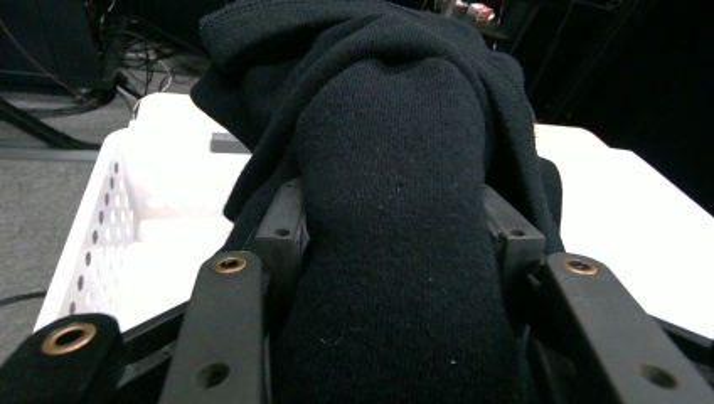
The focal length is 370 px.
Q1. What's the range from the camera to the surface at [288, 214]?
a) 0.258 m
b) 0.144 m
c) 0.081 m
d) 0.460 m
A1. c) 0.081 m

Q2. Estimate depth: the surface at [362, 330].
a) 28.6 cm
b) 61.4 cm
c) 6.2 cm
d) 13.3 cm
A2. c) 6.2 cm

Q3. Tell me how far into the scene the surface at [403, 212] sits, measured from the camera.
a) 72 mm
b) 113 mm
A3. a) 72 mm

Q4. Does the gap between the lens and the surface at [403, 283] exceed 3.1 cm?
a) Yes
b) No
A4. a) Yes

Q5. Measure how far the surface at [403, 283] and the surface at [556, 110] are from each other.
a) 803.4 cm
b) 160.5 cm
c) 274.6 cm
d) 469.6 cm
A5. b) 160.5 cm

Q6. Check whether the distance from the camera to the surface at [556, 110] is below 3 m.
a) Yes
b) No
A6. a) Yes

